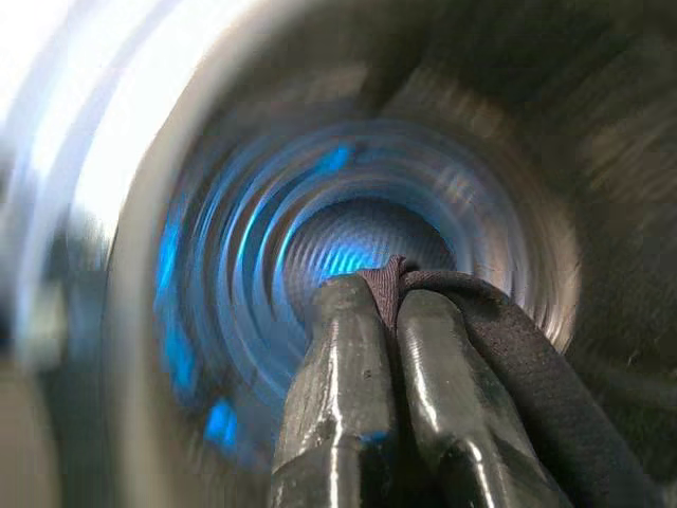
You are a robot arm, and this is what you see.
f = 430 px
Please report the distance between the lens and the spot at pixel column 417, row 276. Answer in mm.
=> Depth: 94 millimeters.
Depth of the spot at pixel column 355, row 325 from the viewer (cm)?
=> 7.0 centimeters or so.
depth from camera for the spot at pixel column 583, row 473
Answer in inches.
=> About 2.9 inches.
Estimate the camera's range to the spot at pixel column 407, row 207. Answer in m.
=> It's about 0.661 meters away.
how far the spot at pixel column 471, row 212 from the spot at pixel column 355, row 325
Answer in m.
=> 0.608 meters
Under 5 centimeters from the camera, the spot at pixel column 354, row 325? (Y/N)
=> N
